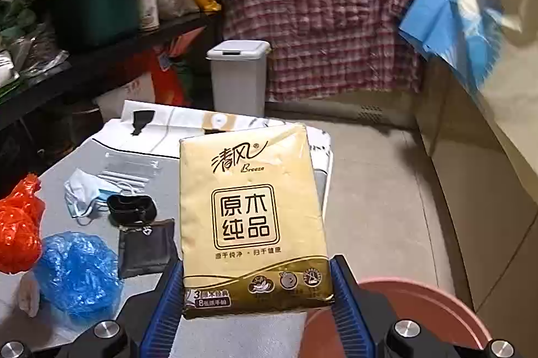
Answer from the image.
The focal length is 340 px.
Input: Reading the picture like a line of English text, which of the gold tissue pack seen at [251, 214] or the face mask seen at [84, 189] would you reach first?
Output: the face mask
Input: With pixel x growing to the right, is the x of the black pouch seen at [147, 247] minus the x of the gold tissue pack seen at [251, 214] positive or negative?
Output: negative
Input: Subtracting the camera distance of the black pouch seen at [147, 247] from that of the gold tissue pack seen at [251, 214], is the result negative or positive?
Output: negative
